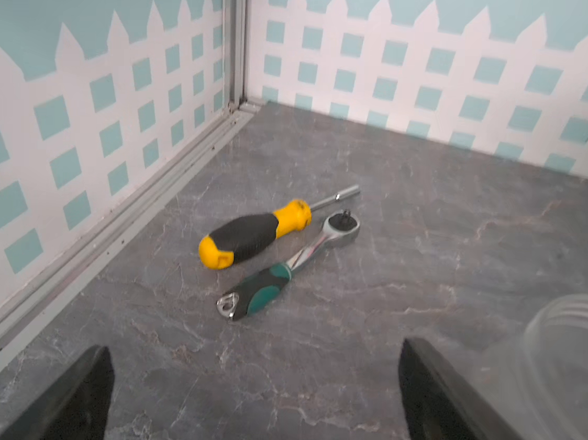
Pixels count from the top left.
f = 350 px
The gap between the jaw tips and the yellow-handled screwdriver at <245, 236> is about 19 cm.
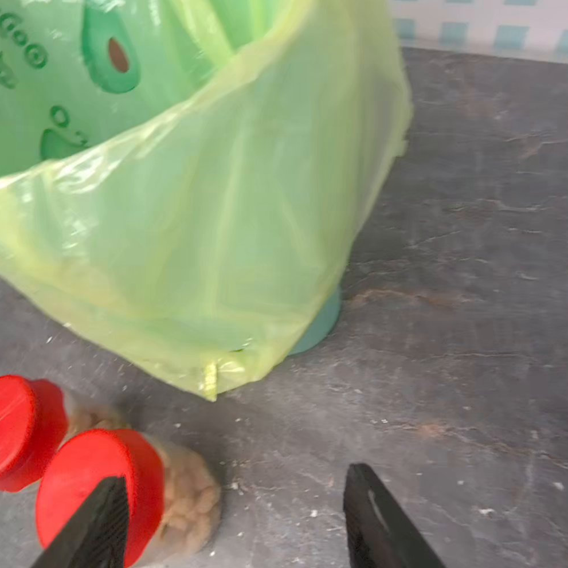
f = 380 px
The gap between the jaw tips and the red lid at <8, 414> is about 22 cm.
